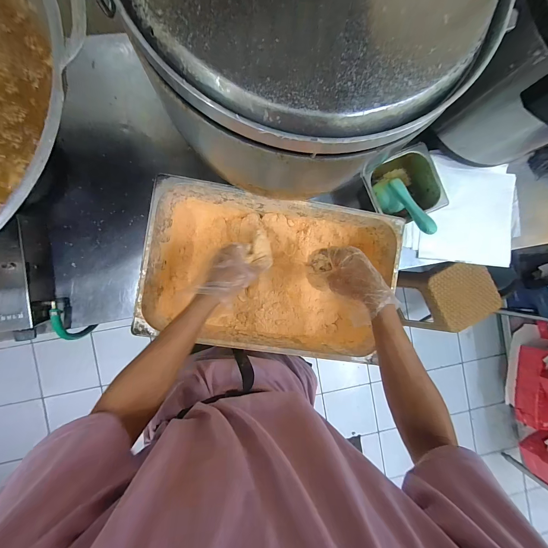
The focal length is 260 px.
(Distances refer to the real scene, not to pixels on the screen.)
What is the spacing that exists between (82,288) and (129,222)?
0.196 m

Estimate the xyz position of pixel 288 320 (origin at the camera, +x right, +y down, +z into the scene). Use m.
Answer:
(0.033, 0.111, 0.623)

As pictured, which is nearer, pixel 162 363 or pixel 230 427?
pixel 230 427

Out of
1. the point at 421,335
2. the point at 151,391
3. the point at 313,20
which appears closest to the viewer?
the point at 313,20

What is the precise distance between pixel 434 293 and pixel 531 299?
0.785 meters

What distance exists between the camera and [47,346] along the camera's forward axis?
146.8 cm

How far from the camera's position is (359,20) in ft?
0.871

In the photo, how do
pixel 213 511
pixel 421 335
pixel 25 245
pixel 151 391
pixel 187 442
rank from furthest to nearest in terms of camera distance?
1. pixel 421 335
2. pixel 25 245
3. pixel 151 391
4. pixel 187 442
5. pixel 213 511

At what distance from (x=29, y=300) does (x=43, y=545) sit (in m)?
0.548

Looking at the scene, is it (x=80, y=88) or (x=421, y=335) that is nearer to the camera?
(x=80, y=88)

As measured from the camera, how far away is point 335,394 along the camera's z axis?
1741mm

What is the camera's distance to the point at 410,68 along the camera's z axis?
27.9 cm

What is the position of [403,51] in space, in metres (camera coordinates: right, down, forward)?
(0.138, -0.236, 0.277)

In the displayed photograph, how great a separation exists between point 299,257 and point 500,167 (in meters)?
0.688

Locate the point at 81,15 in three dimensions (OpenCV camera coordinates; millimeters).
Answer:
(-199, -267, 269)

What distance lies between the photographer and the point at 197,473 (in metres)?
0.254

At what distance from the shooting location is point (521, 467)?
159.4 cm

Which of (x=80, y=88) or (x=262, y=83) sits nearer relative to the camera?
(x=262, y=83)

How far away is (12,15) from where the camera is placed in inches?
14.68

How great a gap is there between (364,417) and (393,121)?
1747mm

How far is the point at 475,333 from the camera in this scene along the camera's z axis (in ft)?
5.709

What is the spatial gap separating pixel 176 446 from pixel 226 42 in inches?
16.80

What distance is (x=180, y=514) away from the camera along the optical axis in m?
0.210
